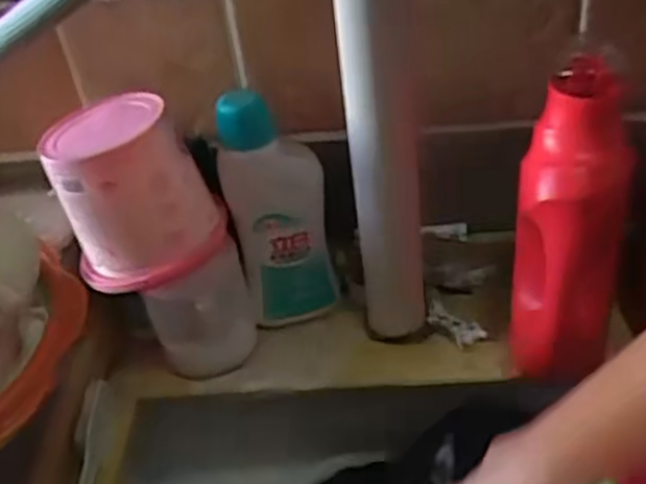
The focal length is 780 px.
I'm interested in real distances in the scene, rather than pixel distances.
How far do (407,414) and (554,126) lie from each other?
1.048 feet

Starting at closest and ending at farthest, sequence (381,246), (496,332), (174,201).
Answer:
(174,201), (381,246), (496,332)

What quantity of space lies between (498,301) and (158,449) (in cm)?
38.5

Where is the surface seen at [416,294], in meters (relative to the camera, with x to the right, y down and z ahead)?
(0.098, 0.055, 0.814)

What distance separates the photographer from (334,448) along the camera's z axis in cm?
80.1

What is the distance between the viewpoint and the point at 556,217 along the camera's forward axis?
59.8 centimetres

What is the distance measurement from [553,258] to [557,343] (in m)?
0.103

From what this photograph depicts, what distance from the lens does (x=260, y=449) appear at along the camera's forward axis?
805 millimetres

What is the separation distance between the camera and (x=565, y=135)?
1.953ft

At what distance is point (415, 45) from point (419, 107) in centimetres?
17.5

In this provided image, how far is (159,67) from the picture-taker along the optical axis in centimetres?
74.4

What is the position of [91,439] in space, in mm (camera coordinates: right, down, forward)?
(-203, 173, 692)

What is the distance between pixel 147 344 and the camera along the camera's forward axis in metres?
0.820

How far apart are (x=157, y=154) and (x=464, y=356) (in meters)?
0.344

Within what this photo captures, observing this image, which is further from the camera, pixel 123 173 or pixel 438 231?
pixel 438 231

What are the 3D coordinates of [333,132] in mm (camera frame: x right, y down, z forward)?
(10, -105, 751)

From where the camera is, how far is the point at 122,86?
0.769 m

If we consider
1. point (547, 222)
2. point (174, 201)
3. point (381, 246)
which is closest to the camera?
point (547, 222)

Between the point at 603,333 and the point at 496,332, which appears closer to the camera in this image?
the point at 603,333

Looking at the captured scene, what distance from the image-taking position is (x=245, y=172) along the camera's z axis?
27.59 inches

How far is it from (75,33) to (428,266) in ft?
1.350

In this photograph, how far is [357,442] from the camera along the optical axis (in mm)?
794

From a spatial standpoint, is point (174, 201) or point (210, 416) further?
point (210, 416)
